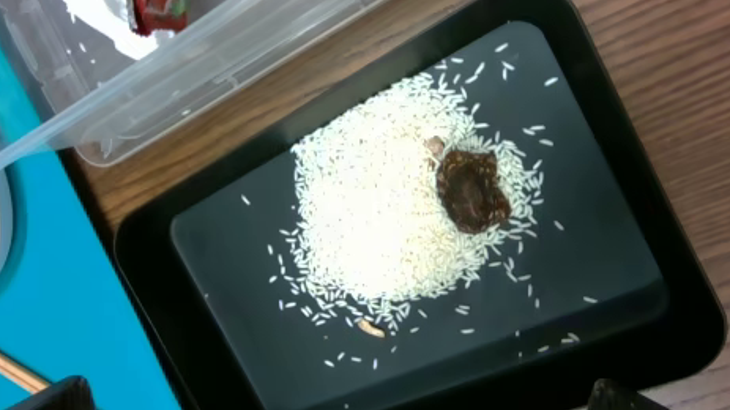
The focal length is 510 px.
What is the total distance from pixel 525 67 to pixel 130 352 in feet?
1.035

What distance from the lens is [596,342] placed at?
27.1cm

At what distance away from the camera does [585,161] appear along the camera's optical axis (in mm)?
256

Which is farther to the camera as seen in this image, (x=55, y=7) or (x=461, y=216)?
(x=55, y=7)

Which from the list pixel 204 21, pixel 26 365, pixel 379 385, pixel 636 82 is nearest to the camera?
pixel 204 21

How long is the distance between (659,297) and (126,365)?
0.339 metres

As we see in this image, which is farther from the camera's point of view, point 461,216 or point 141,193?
point 141,193

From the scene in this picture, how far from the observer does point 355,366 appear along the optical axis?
31.0cm

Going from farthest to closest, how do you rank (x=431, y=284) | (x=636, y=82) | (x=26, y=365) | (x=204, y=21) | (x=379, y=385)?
(x=26, y=365) > (x=379, y=385) > (x=431, y=284) > (x=636, y=82) > (x=204, y=21)

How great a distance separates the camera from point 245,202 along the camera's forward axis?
0.307m

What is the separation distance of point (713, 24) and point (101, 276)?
378 mm

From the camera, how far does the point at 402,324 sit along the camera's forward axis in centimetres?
29.6

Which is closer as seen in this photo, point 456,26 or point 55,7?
point 456,26

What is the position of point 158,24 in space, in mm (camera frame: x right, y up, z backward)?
(-107, 93, -261)

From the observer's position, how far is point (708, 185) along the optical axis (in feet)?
0.807

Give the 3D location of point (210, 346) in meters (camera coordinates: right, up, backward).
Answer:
(-0.100, -0.092, -0.324)

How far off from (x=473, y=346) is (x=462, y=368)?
16 mm

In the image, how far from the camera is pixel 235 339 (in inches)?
12.89

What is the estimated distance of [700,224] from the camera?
0.819 feet

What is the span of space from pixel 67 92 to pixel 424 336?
0.884 feet

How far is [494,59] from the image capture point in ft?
0.841

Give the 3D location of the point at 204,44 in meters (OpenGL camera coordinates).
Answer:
(-0.065, 0.065, -0.206)

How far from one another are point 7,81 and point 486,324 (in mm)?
342
